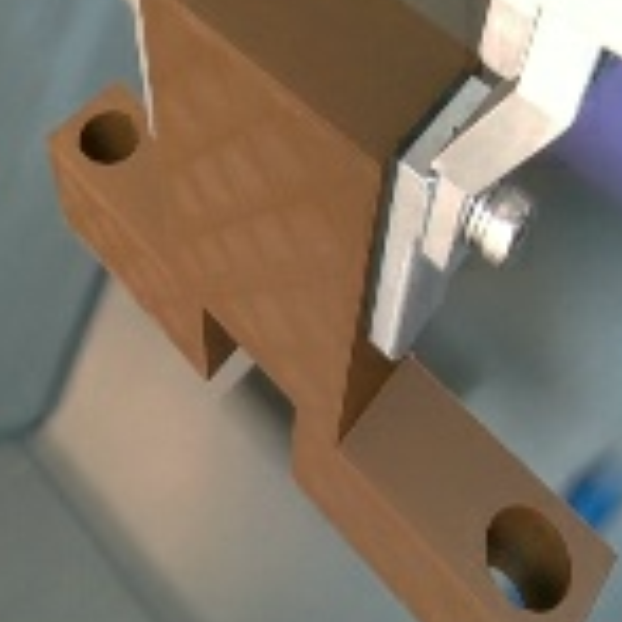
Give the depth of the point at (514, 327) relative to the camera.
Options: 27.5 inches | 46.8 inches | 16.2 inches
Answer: 16.2 inches
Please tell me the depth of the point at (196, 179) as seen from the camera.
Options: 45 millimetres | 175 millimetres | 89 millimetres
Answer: 175 millimetres
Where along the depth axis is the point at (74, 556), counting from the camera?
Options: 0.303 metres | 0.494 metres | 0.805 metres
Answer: 0.494 metres
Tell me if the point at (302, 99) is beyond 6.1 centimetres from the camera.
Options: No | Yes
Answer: Yes
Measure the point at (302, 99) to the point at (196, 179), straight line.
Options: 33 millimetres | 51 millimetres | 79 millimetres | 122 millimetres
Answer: 51 millimetres
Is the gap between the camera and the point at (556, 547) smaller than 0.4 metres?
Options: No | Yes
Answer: Yes
